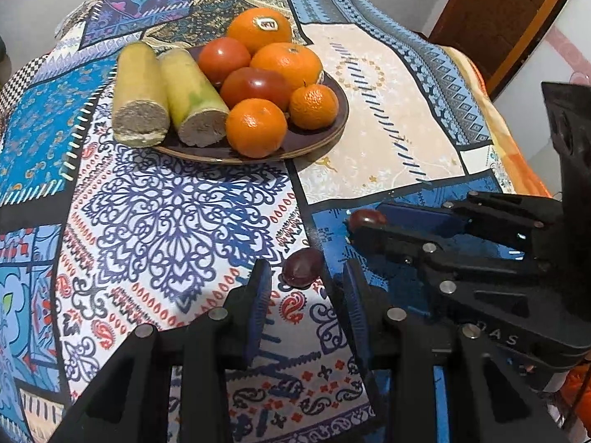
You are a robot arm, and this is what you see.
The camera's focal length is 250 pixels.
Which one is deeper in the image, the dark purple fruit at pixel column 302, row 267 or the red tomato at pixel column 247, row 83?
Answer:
The red tomato is further.
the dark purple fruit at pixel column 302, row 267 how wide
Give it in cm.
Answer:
Maybe 1.8 centimetres.
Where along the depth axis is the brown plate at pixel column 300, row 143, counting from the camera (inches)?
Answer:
Its depth is about 6.5 inches.
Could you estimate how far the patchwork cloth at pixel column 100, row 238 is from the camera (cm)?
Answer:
11.4 centimetres, roughly.
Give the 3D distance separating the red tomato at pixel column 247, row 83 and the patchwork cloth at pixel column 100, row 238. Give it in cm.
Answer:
I get 13.5 centimetres.
